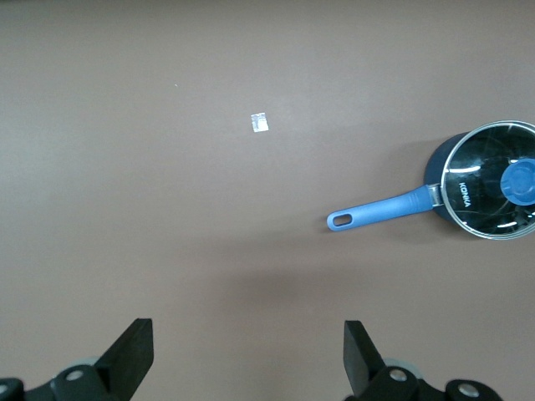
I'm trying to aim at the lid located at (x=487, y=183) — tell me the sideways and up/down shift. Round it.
Just 31 centimeters right and 7 centimeters up.

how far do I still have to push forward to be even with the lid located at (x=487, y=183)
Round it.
29 centimeters in the pointing direction.

